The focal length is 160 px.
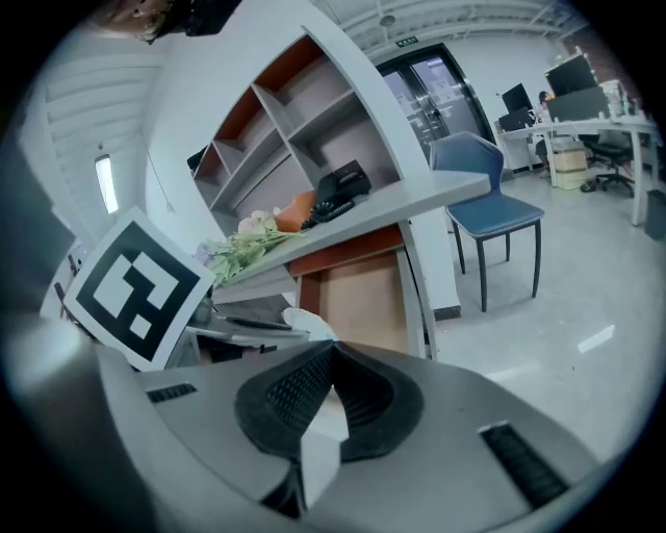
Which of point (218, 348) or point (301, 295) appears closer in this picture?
point (218, 348)

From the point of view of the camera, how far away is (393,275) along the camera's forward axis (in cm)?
24.4

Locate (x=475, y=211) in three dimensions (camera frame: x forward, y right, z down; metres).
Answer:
(0.617, 0.713, -0.252)

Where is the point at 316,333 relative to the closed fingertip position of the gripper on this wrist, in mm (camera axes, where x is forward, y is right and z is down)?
(51, -12, 24)

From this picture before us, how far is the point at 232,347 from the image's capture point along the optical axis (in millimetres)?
87

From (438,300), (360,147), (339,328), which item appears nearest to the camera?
(339,328)

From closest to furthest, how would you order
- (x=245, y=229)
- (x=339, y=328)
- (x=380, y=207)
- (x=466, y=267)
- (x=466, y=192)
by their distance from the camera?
(x=466, y=192) < (x=380, y=207) < (x=339, y=328) < (x=245, y=229) < (x=466, y=267)

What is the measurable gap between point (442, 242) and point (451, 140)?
66.9cm

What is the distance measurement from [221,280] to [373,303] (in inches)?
12.52

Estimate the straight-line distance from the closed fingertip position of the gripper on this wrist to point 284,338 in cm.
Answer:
3.8

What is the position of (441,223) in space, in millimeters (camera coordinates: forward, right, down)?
(500, 392, -140)

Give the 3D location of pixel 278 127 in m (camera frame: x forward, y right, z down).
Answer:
(0.387, -0.179, -0.422)

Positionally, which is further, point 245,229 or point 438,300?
point 438,300

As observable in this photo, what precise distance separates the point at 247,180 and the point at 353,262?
71.1cm

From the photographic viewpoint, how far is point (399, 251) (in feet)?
0.643

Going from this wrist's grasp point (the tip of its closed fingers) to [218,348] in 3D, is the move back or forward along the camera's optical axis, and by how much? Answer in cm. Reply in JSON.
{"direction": "back", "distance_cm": 3.3}

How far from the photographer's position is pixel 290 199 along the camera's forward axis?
0.655 metres

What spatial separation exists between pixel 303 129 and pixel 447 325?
1030mm

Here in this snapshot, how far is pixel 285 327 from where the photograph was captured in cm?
16.8

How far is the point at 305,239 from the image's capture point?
0.688ft

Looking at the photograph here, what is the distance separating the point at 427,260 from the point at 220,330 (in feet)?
2.242

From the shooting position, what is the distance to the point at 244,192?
2.322ft

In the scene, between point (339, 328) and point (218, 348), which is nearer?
point (218, 348)

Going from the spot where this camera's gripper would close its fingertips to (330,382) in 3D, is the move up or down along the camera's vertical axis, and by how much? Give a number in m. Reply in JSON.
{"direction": "down", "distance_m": 0.033}

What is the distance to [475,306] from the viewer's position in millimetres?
651

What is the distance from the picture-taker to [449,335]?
0.620m

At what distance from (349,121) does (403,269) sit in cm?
54.4
